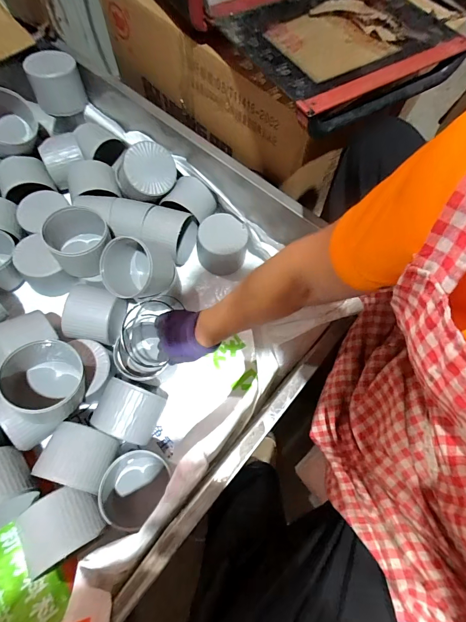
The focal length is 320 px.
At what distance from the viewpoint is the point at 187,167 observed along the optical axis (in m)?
0.67

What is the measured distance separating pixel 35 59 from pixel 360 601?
975mm

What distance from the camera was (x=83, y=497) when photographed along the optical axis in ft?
1.49

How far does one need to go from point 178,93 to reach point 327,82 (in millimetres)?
339

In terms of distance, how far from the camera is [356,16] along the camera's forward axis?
52.8 cm

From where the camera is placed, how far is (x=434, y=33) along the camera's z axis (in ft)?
1.62

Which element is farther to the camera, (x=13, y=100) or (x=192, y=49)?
(x=13, y=100)

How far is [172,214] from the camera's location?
0.65 meters

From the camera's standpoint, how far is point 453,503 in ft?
0.84

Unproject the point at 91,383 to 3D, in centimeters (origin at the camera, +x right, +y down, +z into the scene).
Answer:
(-23.3, 12.0, 52.9)

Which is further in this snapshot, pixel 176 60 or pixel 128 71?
pixel 128 71

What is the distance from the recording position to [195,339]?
48.5 centimetres

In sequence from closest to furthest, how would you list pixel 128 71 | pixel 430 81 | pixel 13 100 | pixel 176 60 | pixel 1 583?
pixel 1 583 → pixel 430 81 → pixel 176 60 → pixel 13 100 → pixel 128 71

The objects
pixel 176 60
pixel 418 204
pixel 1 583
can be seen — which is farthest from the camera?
pixel 176 60

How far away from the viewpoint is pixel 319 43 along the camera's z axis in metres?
0.53

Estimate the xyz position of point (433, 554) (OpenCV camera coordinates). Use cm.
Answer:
(18.6, 22.6, 29.7)

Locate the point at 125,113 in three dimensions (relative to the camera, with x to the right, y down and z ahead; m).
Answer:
(-0.239, -0.438, 0.711)

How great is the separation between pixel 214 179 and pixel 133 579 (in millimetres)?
657

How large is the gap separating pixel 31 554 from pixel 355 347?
481 mm

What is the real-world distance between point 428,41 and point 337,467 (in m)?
0.63

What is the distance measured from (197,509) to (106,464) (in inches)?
6.77

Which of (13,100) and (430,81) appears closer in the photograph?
(430,81)

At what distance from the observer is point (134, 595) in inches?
14.80
